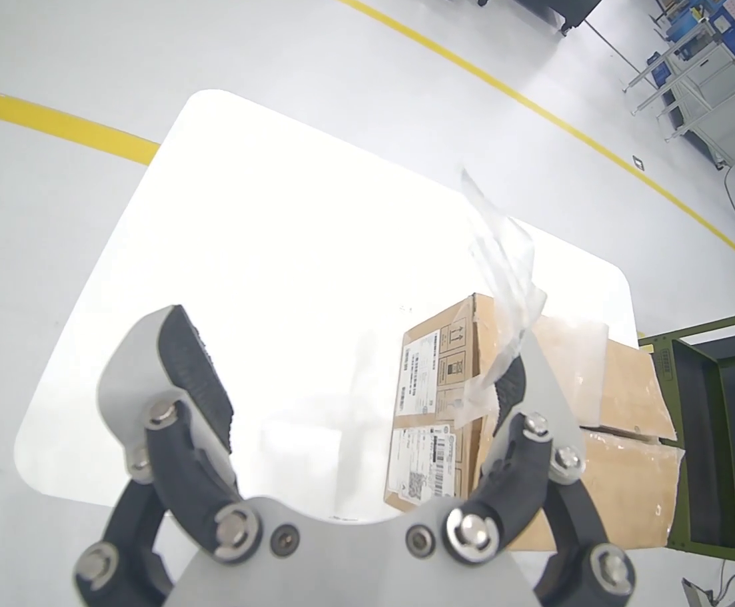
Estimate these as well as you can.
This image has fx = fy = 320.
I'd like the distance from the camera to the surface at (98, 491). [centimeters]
29.1cm.
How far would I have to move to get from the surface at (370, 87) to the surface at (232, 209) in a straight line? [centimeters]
150.4cm.
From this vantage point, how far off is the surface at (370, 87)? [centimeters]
159.7cm.
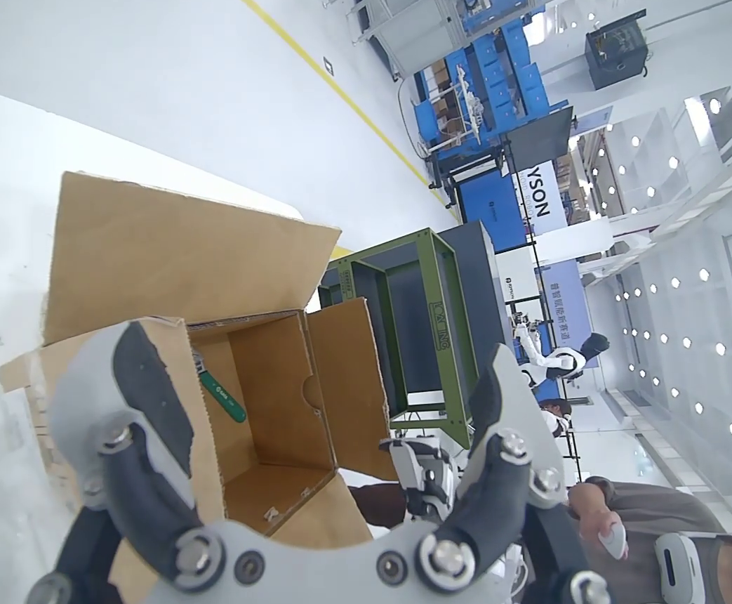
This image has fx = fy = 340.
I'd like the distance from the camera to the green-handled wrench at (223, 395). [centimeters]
46.7cm.
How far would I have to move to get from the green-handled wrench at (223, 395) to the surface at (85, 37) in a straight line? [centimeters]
168.9cm.
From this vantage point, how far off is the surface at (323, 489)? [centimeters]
40.8cm.
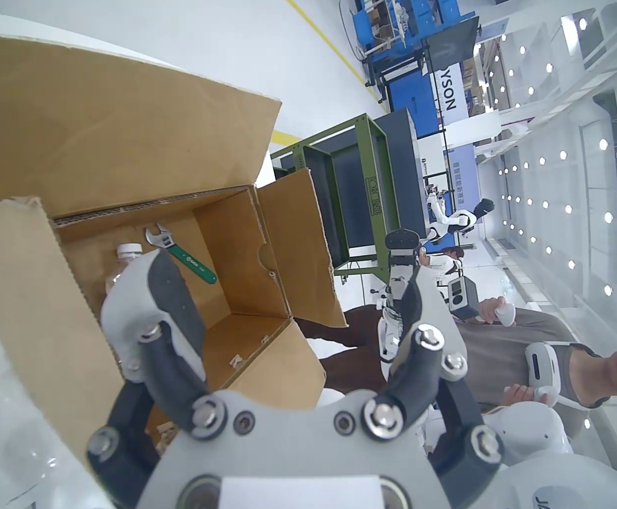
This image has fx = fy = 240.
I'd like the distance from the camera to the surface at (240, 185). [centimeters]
33.7cm.
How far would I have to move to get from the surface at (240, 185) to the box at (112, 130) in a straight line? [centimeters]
18.4cm.
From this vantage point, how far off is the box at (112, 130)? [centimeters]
16.0cm.
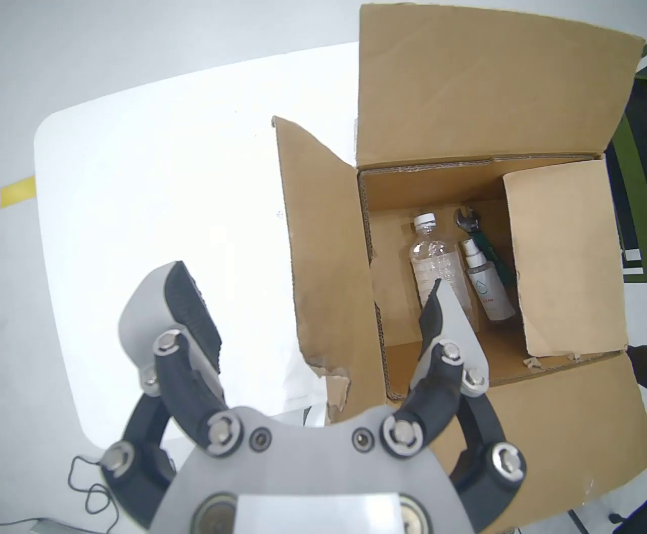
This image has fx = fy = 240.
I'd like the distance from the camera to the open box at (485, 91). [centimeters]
21.9cm.
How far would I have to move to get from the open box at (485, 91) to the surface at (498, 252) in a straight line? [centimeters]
26.5cm.
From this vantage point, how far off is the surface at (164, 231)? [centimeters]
38.4cm.
